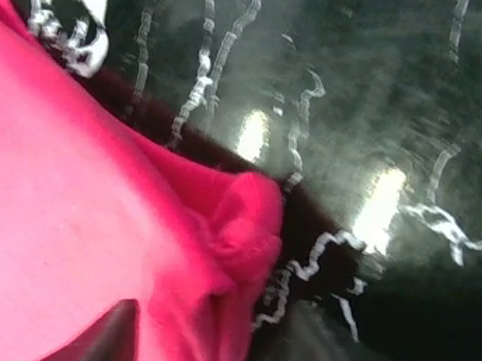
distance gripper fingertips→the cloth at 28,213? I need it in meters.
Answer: 0.080
